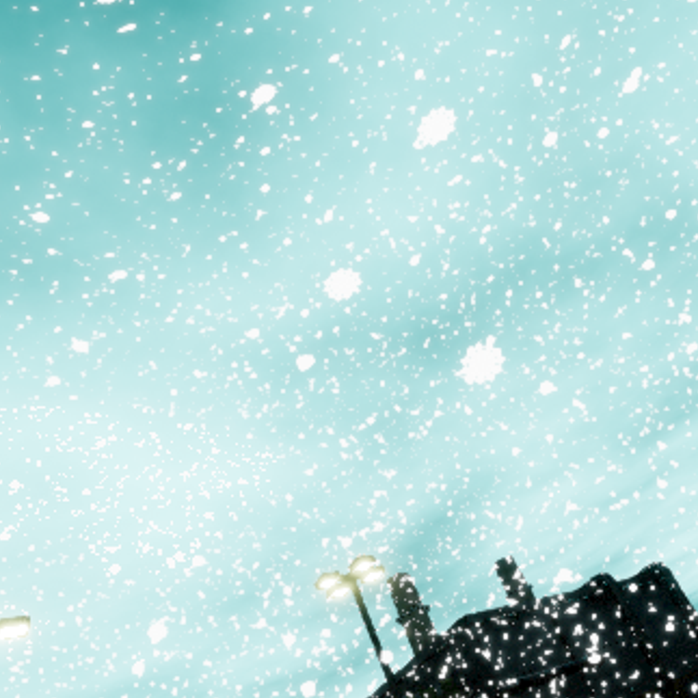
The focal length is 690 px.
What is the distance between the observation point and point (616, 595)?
205ft

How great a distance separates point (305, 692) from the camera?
18.0ft

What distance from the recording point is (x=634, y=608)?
64.7m

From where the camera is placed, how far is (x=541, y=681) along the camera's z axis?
51.1m

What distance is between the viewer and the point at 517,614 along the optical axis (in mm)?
57254

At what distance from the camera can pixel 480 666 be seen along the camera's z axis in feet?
171

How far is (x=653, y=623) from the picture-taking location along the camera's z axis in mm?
64372

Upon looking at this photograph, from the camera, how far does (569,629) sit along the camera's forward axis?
58.6 metres
